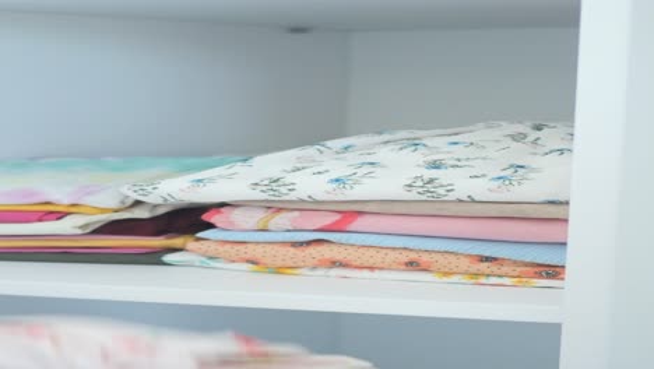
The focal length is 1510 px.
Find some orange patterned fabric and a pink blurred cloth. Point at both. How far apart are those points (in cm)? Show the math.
Orange patterned fabric: at (368, 257), depth ≈ 121.3 cm
Pink blurred cloth: at (390, 222), depth ≈ 120.7 cm
Offset in the image plane ≈ 3.3 cm
Depth offset = 121.3 − 120.7 = 0.6 cm
Distance = √(offset in the image plane² + depth offset²) = √(3.3² + 0.6²) = 3.4 cm
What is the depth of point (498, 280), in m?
1.184
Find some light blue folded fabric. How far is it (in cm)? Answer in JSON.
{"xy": [410, 242], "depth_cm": 120.3}
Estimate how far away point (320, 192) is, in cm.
121.2
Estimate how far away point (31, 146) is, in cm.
152.1
